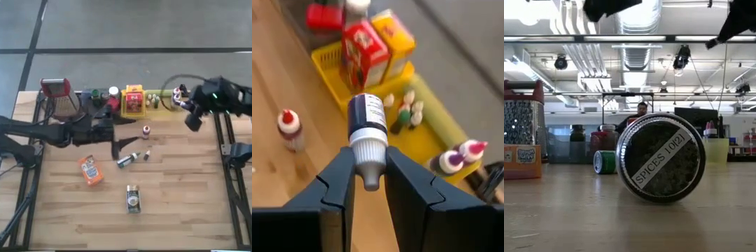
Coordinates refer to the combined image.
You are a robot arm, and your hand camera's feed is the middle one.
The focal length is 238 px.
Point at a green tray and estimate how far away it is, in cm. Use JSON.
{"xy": [440, 132], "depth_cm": 41.1}
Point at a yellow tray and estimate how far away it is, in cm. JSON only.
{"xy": [339, 82], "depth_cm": 45.6}
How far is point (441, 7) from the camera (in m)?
1.868
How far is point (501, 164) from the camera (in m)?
0.395
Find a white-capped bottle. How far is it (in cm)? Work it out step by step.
Pixel: (368, 129)
Edge pixels: (350, 143), (387, 141)
Size in the image = sqrt((387 - 350)^2 + (143 - 141)^2) = 37 px
Physical size: about 1.6 cm
Depth = focal length * physical size / size in the image = 238 * 1.6 / 37 = 10.3 cm
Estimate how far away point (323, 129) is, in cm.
41.5
